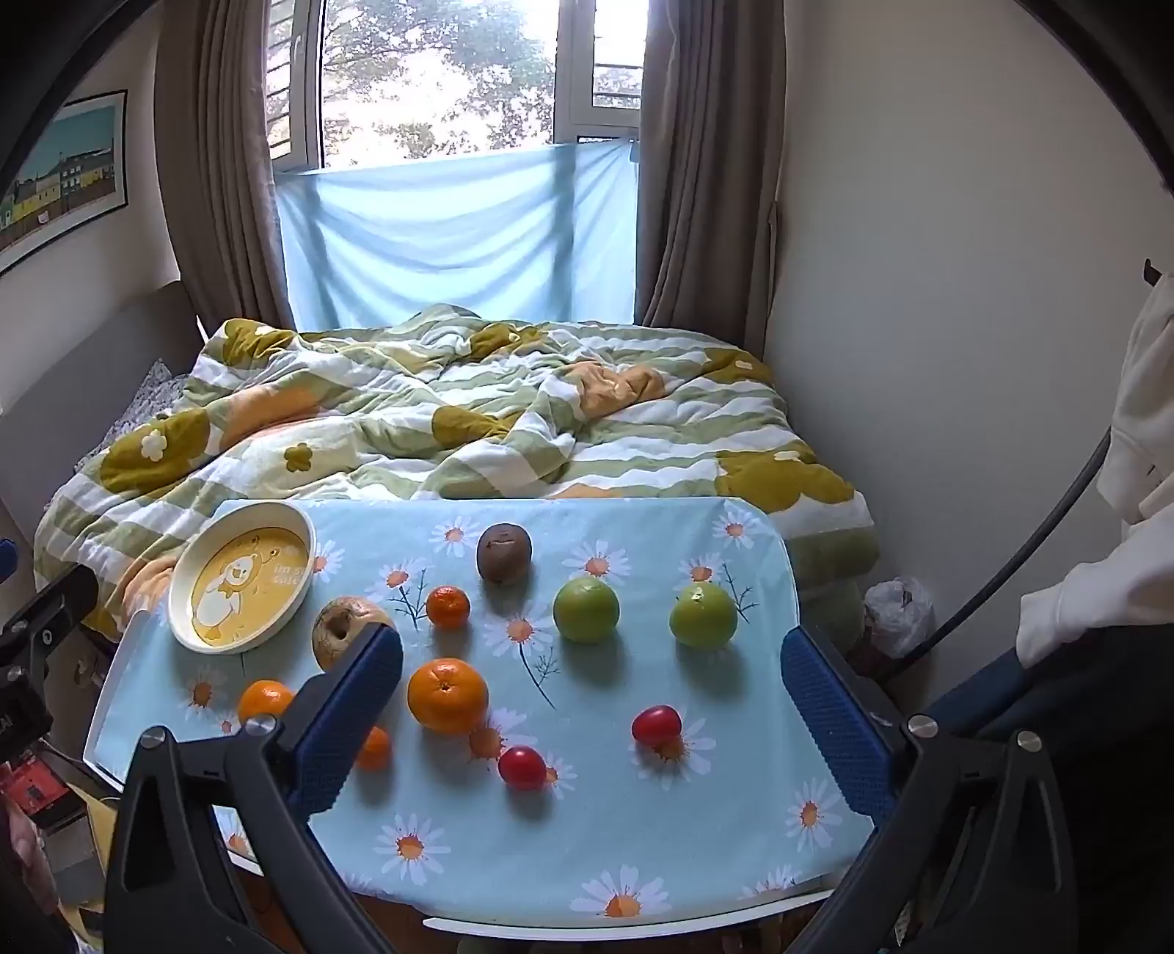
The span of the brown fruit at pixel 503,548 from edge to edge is 4.9 centimetres.
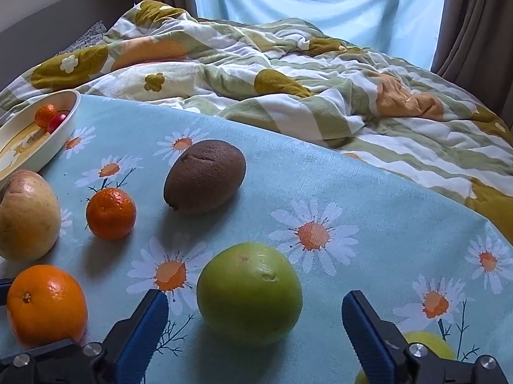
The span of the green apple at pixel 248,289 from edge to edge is 5.0 centimetres.
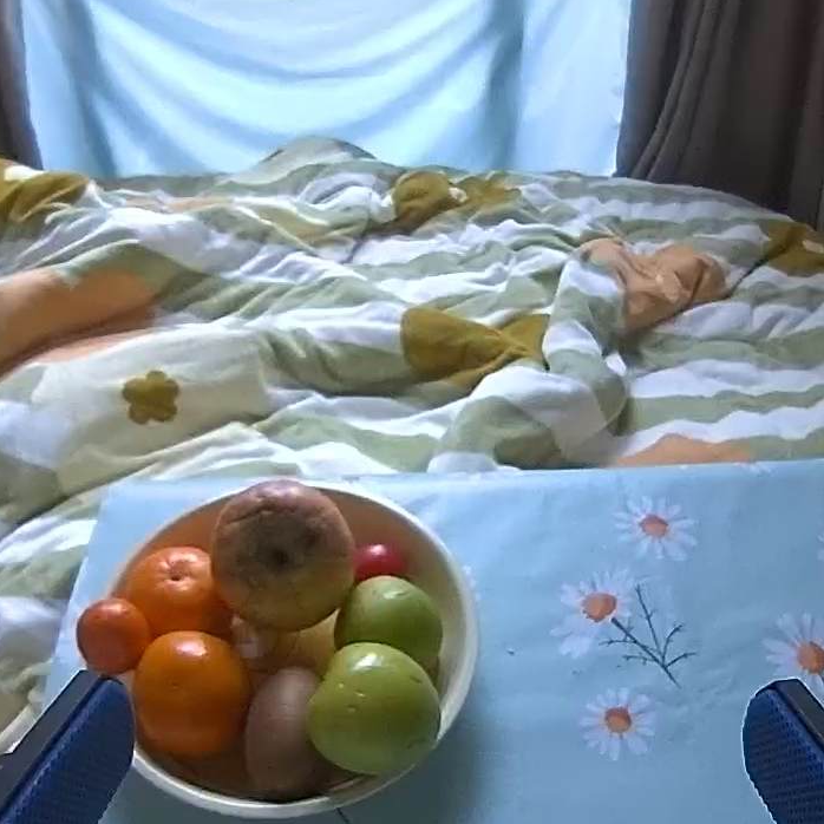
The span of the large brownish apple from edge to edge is 6.7 centimetres.
